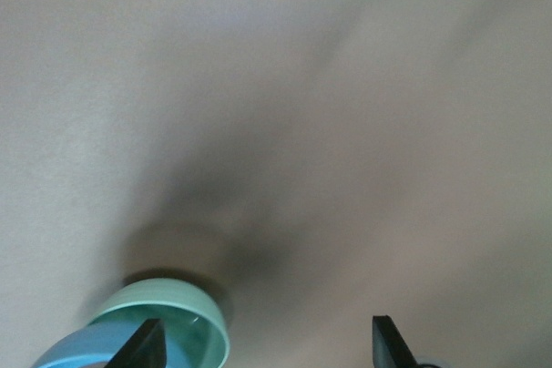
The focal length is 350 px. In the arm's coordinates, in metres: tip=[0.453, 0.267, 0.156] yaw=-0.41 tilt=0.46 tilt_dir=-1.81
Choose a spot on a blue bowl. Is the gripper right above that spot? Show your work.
Blue bowl: at (92, 345)
Spot straight below the gripper: (263, 162)
Error right in the picture ≈ -0.122 m
Error up in the picture ≈ -0.077 m
Picture right, in the arm's axes = (cos(yaw), sin(yaw)) = (cos(-0.41), sin(-0.41)) = (0.917, -0.399)
Picture up, in the arm's axes = (-sin(yaw), cos(yaw)) = (0.399, 0.917)
Move = error right * picture right + error up * picture up = -0.122 * (0.917, -0.399) + (-0.077) * (0.399, 0.917) = (-0.143, -0.022) m
New position = tip + move = (0.453, 0.267) + (-0.143, -0.022) = (0.310, 0.245) m
Length of the move = sqrt((-0.143)^2 + (-0.022)^2) = 0.145 m
Lined up (within 0.02 m)? 0.145 >= 0.02, so no
